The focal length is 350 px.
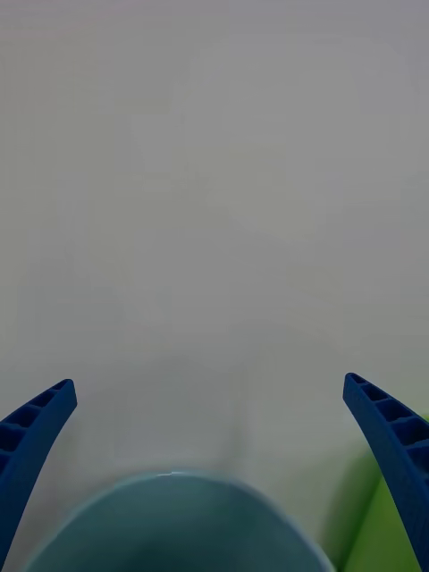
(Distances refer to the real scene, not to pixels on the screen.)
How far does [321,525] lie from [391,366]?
15.4 centimetres

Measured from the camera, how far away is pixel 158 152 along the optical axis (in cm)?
17.1

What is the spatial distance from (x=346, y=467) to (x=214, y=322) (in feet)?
0.639

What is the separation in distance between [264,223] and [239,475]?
185 mm

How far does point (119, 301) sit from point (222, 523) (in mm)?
160

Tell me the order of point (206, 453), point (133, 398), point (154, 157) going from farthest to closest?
point (206, 453) > point (133, 398) > point (154, 157)

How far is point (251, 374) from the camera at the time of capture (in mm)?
233

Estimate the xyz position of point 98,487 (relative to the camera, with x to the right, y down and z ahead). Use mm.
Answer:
(-74, 129, 225)

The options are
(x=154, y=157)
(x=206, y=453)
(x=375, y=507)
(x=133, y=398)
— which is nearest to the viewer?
(x=154, y=157)

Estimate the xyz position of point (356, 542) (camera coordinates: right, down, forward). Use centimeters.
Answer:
(13.1, 23.3, 31.8)

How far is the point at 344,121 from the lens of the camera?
19.5 cm

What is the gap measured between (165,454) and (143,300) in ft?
0.373

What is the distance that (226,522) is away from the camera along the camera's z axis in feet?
0.734

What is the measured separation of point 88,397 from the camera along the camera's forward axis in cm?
19.9

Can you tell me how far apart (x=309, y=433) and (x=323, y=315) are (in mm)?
102

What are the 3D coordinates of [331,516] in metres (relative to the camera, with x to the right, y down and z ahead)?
(0.103, 0.200, 0.304)

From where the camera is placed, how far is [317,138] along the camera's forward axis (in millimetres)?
192

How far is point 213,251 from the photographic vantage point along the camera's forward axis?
192mm

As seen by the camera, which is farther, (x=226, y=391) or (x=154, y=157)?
(x=226, y=391)

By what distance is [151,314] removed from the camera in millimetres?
193

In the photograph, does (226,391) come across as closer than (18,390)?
No

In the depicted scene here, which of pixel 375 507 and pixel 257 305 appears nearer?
pixel 257 305

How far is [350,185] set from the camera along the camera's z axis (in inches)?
8.07
